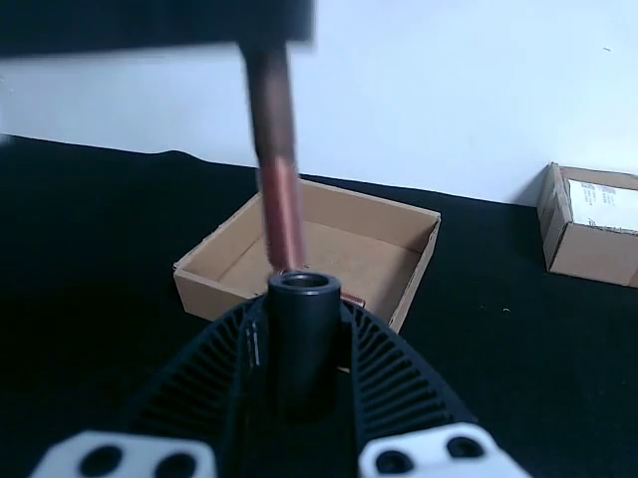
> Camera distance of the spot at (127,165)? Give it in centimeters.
54.5 cm
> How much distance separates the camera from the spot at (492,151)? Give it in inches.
17.3 in
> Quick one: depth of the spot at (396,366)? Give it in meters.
0.100 m
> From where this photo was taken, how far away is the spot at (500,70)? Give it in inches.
15.7 in
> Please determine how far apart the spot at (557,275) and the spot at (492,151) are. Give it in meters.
0.133 m
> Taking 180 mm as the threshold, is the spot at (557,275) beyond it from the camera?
yes
